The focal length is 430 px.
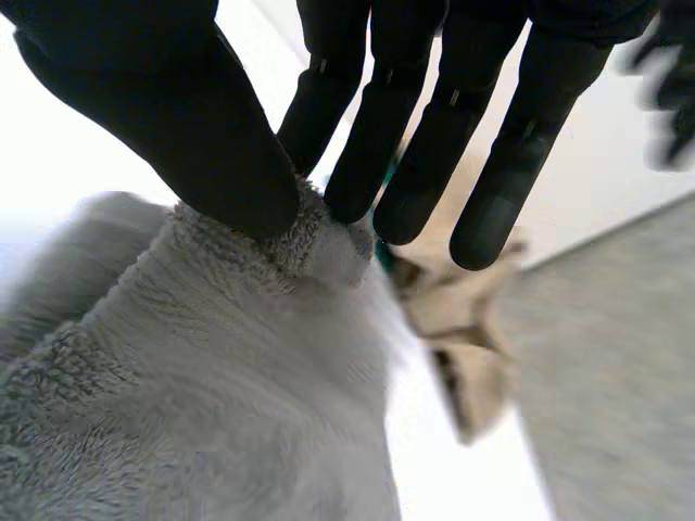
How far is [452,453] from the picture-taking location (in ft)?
1.22

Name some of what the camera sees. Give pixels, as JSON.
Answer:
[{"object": "grey towel", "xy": [217, 401]}]

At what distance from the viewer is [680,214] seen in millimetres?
719

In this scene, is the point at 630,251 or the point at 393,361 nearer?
the point at 393,361

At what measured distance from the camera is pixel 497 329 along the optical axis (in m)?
0.47

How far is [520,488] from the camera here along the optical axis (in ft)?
1.65

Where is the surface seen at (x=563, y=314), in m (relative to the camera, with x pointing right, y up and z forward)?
(0.382, -0.100, 0.741)

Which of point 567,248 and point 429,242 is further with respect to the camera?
point 567,248

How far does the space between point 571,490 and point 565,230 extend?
0.42 m

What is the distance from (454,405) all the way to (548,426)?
33.3 cm

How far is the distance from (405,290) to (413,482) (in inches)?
6.76

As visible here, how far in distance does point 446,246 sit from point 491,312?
0.12m

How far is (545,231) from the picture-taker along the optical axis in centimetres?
77.6

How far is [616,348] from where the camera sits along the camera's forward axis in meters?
0.65

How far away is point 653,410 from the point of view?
1.893 ft

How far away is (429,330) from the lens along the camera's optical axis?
42.3cm

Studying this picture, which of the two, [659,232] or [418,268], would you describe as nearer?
[418,268]

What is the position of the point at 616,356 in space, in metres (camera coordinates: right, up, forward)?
(0.415, -0.152, 0.646)
